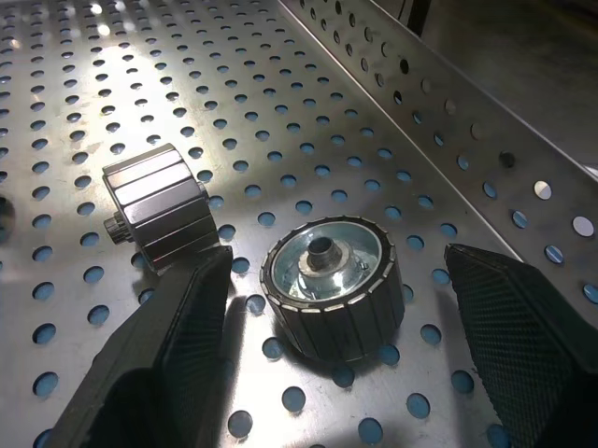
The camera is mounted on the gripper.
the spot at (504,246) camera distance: 12.8 centimeters.
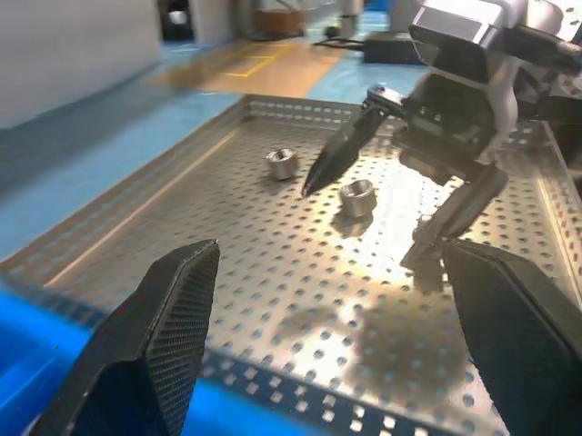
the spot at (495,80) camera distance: 17.4 centimeters.
